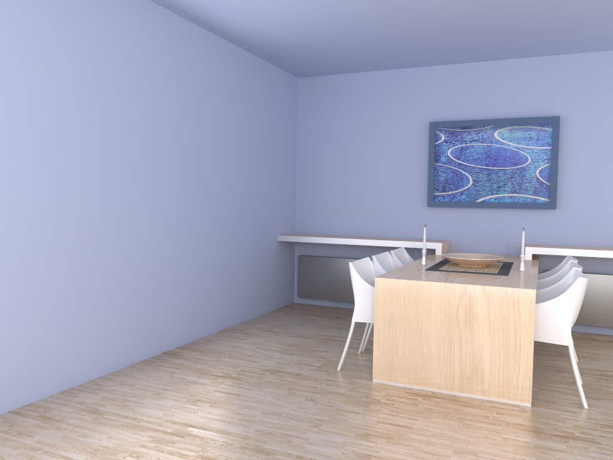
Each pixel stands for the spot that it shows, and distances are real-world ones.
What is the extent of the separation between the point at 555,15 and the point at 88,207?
375cm

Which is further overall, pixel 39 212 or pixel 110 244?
pixel 110 244

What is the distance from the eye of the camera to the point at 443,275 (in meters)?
3.77

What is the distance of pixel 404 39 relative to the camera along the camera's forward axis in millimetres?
4786

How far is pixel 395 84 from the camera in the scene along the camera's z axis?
5.85 meters

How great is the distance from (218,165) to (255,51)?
4.15 ft

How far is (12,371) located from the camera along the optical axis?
3029 millimetres

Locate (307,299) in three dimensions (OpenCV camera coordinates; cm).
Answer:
(1, 84, 639)

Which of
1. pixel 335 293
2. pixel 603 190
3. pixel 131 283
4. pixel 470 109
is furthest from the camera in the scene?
pixel 335 293

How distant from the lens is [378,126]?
19.5 feet

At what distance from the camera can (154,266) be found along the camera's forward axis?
162 inches

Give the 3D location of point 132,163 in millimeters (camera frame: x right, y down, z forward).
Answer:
(-1261, -484, 3848)

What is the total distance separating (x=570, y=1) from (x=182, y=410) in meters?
3.83

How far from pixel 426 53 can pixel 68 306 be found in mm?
3926

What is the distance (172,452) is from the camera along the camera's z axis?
256 centimetres

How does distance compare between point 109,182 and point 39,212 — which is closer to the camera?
point 39,212

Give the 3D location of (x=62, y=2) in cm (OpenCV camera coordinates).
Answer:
(-149, -139, 325)

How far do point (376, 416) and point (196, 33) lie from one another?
132 inches

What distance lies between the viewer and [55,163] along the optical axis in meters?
3.25

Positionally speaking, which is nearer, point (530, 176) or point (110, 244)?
point (110, 244)

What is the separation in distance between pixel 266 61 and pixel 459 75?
203 cm

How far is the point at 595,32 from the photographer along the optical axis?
14.7ft

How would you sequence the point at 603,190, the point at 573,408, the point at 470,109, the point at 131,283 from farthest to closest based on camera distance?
1. the point at 470,109
2. the point at 603,190
3. the point at 131,283
4. the point at 573,408
